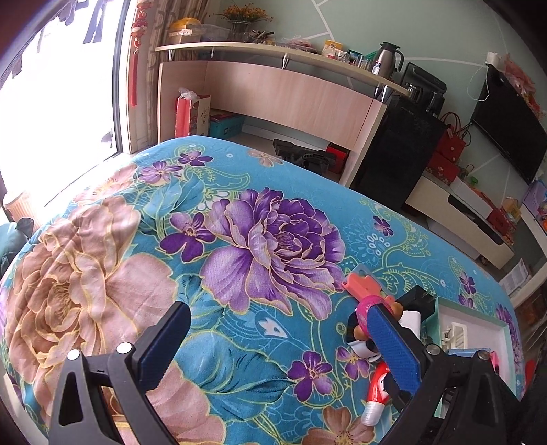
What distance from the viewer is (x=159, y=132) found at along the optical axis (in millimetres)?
1158

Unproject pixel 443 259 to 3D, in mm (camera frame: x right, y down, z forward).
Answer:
(342, 65, 318)

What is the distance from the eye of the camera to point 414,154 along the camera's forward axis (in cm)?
97.1

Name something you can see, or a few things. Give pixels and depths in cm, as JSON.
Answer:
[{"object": "tube", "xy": [376, 394], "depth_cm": 13.1}]

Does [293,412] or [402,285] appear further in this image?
[402,285]

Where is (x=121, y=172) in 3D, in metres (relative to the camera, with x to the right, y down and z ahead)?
(-0.266, -0.094, 0.292)

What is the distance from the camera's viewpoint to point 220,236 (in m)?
0.250

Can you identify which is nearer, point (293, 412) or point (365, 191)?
point (293, 412)

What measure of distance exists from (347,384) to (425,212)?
1403 millimetres

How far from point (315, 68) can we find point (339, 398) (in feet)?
5.472

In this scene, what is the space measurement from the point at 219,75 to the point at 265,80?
37.2 centimetres

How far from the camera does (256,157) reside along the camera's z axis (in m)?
0.419

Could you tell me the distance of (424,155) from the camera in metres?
0.944

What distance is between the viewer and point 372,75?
63.3 centimetres

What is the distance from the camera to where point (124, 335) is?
138 millimetres

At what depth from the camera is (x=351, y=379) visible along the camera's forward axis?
0.152 metres

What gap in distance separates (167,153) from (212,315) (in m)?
0.334
